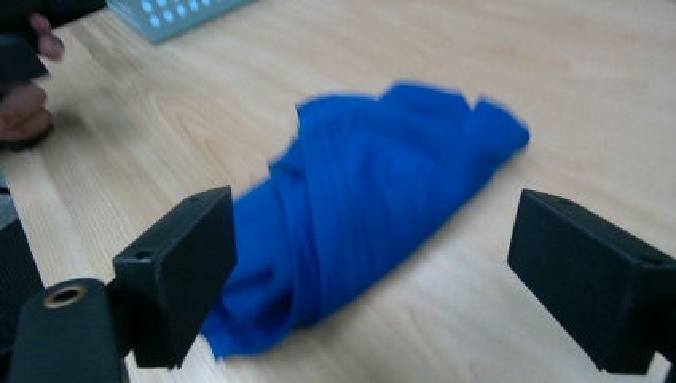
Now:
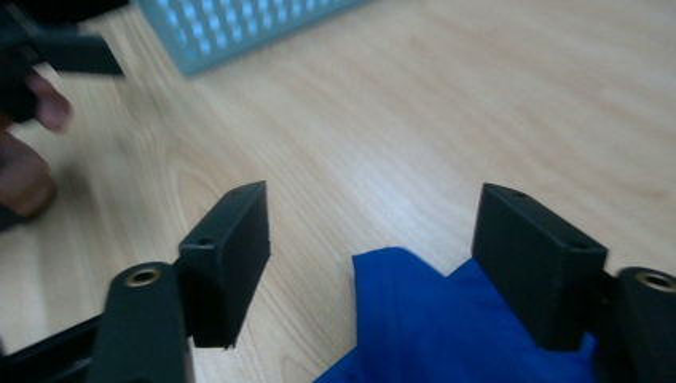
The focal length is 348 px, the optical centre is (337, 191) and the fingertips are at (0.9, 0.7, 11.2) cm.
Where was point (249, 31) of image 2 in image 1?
[204, 3]
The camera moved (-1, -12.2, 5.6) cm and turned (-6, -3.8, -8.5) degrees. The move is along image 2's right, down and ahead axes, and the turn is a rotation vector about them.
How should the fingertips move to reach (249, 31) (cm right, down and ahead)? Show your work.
Same point in image 1: (204, 3)
Lens distortion: small
Without the rotation = (204, 3) rotated by (6, 3.8, 8.5) degrees = (255, -60)
Shift in y = -60 − 31 = -91 px
Pixels from centre = -60 − 191 = -251 px
Depth = (focal length × move down − pixels from centre × move ahead) ÷ shift = (348 × (-12.2) − (-251) × 5.6) ÷ (-91) = (-4245.6 − (-1405.6)) ÷ (-91) = -2840 ÷ (-91) = 31.2 cm
Right of the camera ≈ -7.9 cm
Down from the camera ≈ -14.5 cm
From the fingertips = (right, down, depth) − fingertips = (-7.9, -14.5, 31.2) − (0.9, 0.7, 11.2) = (-8.8, -15.2, 20.0) cm
Would the fingertips close on that exact spot? no
